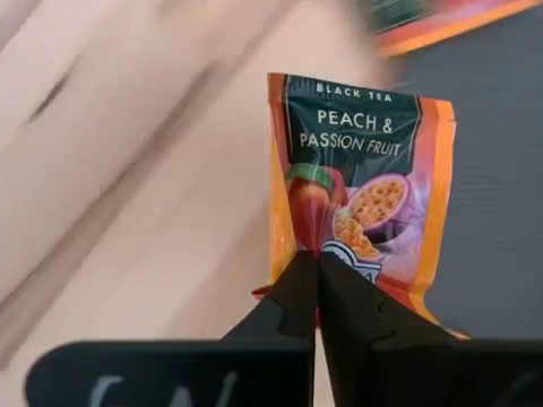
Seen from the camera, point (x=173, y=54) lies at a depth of 15 cm.
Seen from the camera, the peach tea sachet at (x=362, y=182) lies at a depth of 10 cm.
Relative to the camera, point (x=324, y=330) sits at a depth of 9 cm.
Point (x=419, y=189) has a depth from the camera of 11 cm.
